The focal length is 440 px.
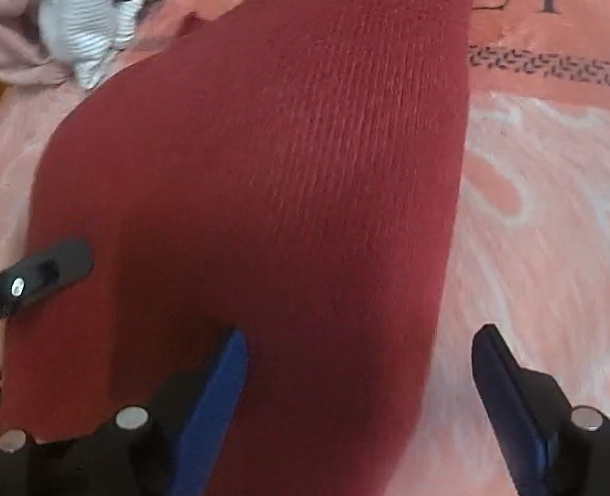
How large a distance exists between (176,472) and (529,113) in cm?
17.6

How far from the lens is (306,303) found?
5.41 inches

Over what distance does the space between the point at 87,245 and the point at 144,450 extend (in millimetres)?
135

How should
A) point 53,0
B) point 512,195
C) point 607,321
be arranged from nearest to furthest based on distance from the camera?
1. point 607,321
2. point 512,195
3. point 53,0

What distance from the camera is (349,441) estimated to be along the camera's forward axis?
13.0 cm

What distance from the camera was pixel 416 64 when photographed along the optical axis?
14.1 centimetres

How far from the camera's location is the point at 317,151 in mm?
142

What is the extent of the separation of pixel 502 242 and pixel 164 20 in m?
0.35

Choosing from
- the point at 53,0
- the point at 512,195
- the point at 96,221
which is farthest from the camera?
the point at 53,0

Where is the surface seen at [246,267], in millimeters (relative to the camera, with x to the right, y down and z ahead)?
(-20, 7, 147)

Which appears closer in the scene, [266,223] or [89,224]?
[266,223]

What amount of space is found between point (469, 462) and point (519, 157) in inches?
4.75

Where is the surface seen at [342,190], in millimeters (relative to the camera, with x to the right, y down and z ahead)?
(12, -18, 138)

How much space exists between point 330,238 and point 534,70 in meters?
0.12

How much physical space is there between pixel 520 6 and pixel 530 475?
205mm

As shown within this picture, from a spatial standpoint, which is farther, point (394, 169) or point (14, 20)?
point (14, 20)

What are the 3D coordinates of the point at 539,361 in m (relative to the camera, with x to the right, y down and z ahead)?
(0.082, 0.042, 0.136)

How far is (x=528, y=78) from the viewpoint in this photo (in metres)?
0.16

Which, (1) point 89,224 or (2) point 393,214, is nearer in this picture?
(2) point 393,214

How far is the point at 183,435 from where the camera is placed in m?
0.08

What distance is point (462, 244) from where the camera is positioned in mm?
162

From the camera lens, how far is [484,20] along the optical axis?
181 mm

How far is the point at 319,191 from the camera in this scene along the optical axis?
140mm
